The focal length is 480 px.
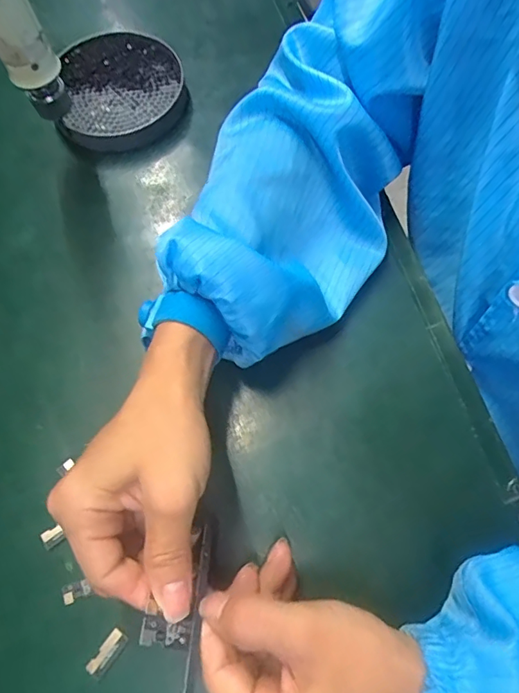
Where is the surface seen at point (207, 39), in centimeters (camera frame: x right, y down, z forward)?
(-4.5, -26.6, 41.7)

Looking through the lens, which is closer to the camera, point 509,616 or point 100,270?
point 509,616

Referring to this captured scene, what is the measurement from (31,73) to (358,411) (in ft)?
1.00

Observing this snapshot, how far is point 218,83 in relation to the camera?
1.321ft

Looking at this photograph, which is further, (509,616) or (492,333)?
(492,333)

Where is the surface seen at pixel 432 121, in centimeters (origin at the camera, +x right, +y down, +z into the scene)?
(10.6, -13.8, 29.5)

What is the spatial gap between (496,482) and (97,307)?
0.954 feet

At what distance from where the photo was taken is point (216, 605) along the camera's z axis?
8.82 inches

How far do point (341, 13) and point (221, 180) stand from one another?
0.377ft

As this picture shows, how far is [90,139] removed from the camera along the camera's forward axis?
380mm

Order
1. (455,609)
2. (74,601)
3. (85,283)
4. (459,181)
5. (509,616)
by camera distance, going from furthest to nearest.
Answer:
(85,283), (459,181), (74,601), (455,609), (509,616)

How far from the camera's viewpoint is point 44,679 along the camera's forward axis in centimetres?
26.9

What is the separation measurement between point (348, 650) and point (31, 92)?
1.236 ft

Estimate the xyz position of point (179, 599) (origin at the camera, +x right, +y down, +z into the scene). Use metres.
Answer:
(-0.037, 0.117, 0.222)

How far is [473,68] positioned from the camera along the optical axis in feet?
0.87

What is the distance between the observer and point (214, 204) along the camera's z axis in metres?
0.28

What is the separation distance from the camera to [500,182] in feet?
0.85

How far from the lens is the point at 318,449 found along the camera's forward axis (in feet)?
1.02

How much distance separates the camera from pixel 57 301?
34.8 cm

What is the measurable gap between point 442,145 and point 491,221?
0.07 m

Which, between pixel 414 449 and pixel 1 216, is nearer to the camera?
pixel 414 449

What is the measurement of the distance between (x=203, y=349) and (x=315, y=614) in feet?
0.45

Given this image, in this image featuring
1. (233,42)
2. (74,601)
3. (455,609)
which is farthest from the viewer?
(233,42)
